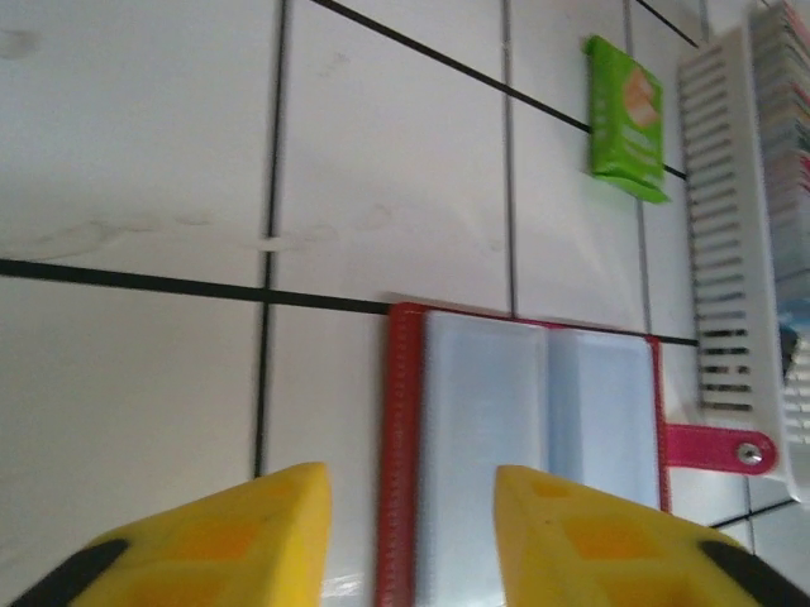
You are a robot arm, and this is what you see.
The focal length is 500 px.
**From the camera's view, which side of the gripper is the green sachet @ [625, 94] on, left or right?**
Right

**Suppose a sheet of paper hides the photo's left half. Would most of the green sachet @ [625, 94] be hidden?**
No

